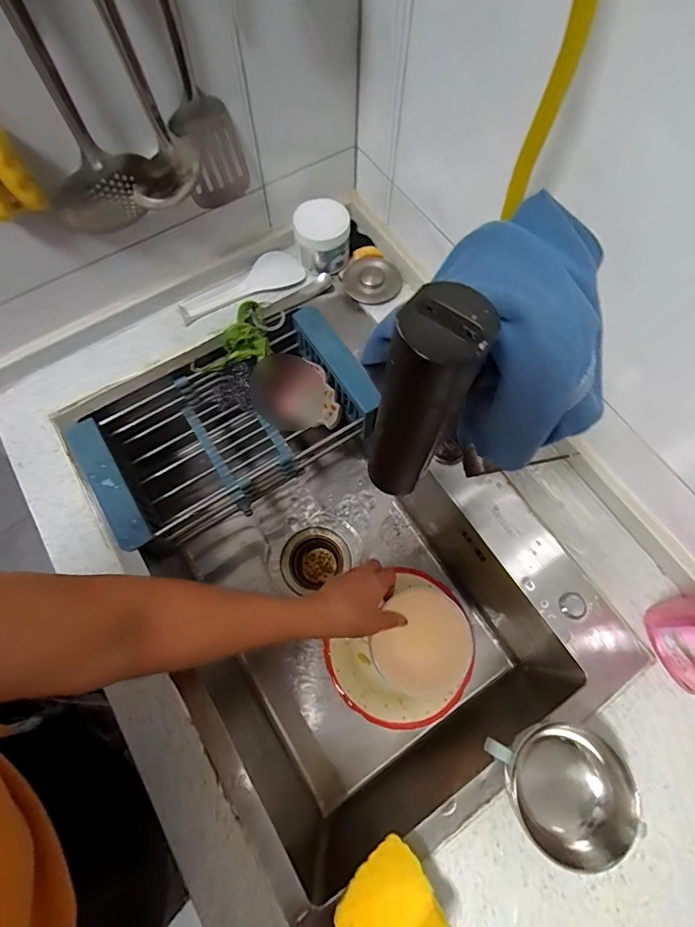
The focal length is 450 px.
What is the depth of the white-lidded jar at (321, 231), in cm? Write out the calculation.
Edge pixels: (319, 198), (319, 274)
Real span across the view ≈ 11.1 cm
Span in the image = 274 - 198 = 76 px
Depth = focal length × real span / span in the image = 450 × 11.1 / 76 = 65.7 cm
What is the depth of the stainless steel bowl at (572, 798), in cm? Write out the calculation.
Edge pixels: (538, 724), (609, 870)
Real span across the view ≈ 15.1 cm
Span in the image = √((609 - 538)² + (870 - 724)²) = 162 px
Depth = focal length × real span / span in the image = 450 × 15.1 / 162 = 41.9 cm
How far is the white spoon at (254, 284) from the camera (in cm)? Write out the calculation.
Edge pixels: (179, 307), (300, 262)
Real span across the view ≈ 18.9 cm
Span in the image = √((300 - 179)² + (307 - 262)²) = 129 px
Depth = focal length × real span / span in the image = 450 × 18.9 / 129 = 65.9 cm
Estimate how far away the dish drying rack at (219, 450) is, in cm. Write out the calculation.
Edge pixels: (96, 501), (361, 366)
Real span across the view ≈ 42.4 cm
Span in the image = √((361 - 96)² + (501 - 366)²) = 297 px
Depth = focal length × real span / span in the image = 450 × 42.4 / 297 = 64.2 cm
